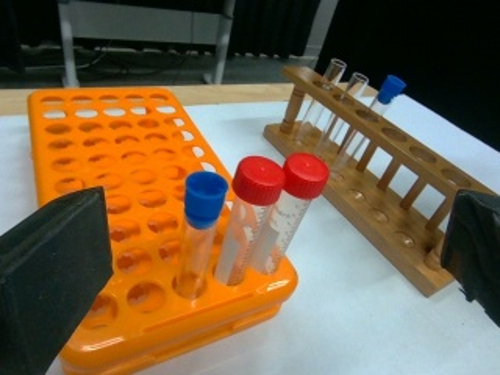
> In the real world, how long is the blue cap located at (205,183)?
~0.8in
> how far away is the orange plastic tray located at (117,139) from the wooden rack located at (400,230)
~9.9in
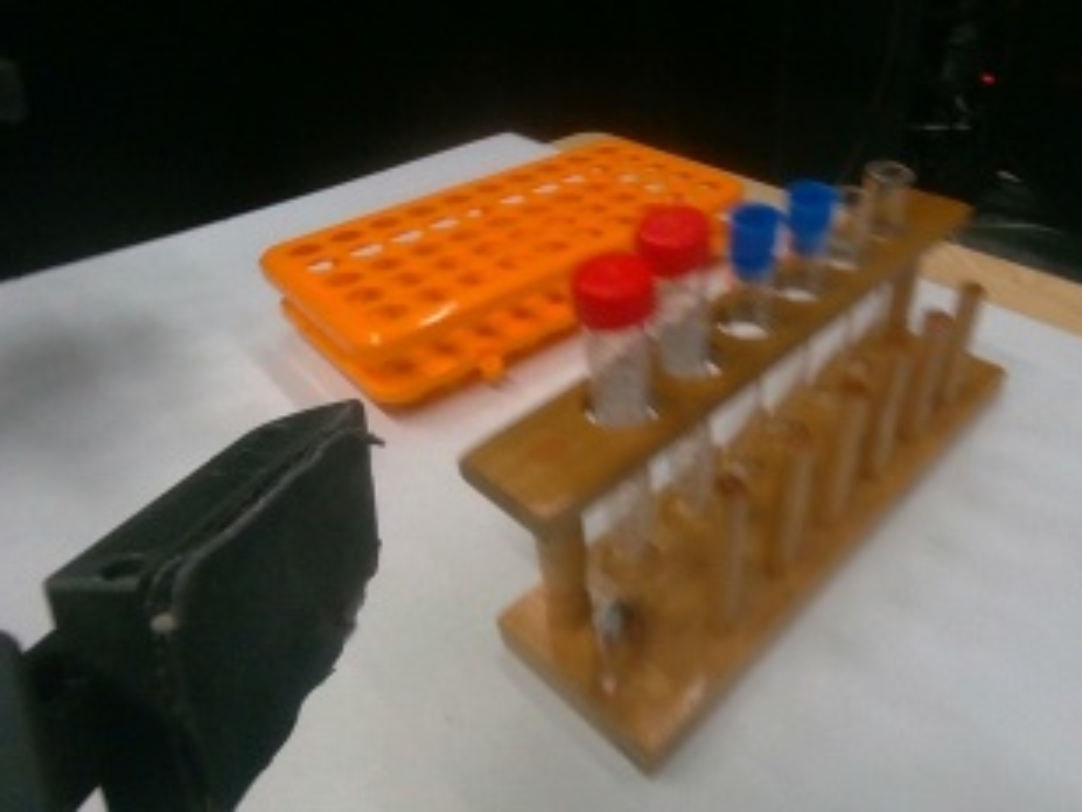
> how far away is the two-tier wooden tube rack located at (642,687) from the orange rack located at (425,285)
~8.5in
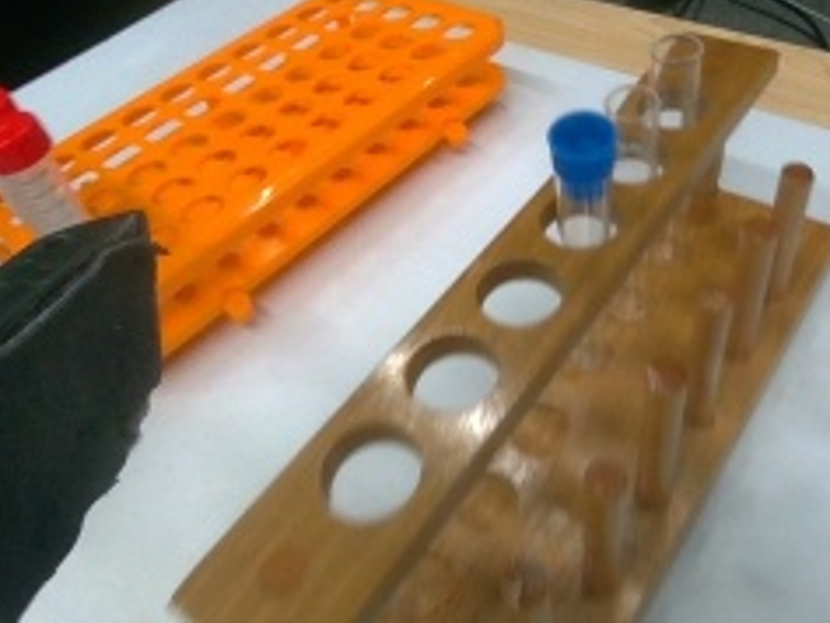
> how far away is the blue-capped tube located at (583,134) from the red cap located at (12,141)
~6.6in
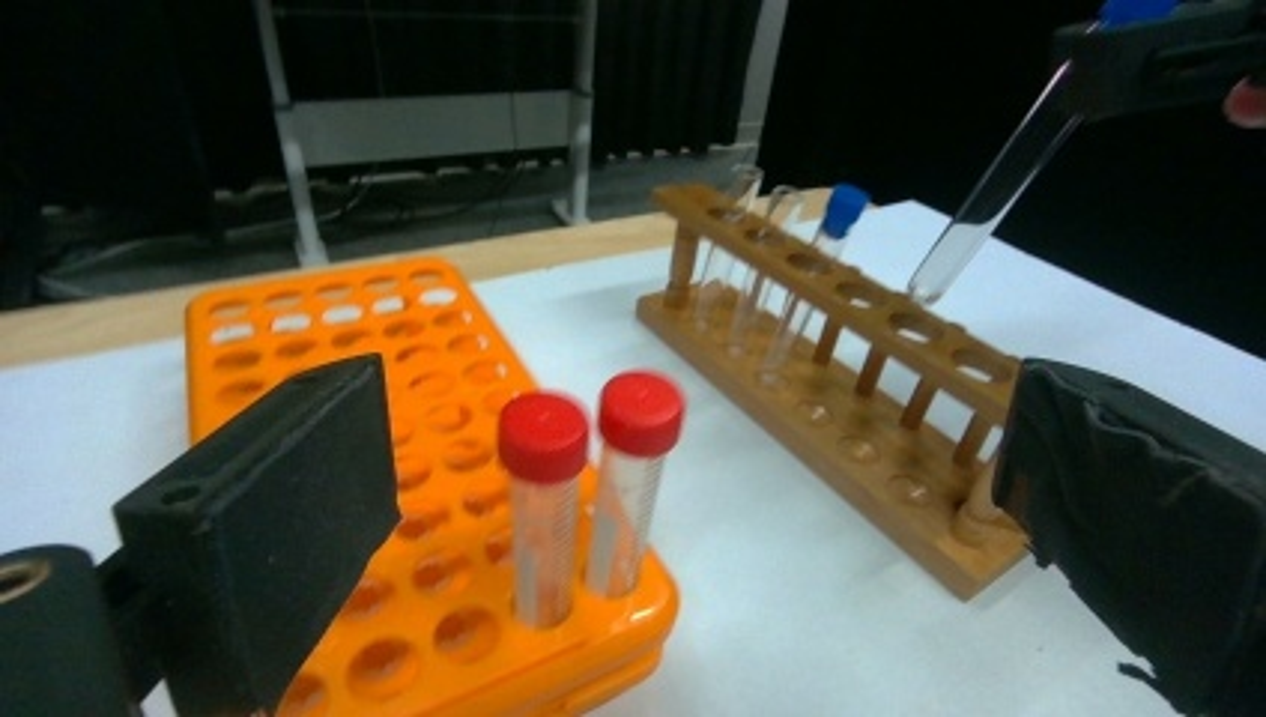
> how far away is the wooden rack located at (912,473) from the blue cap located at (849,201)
~5.0in
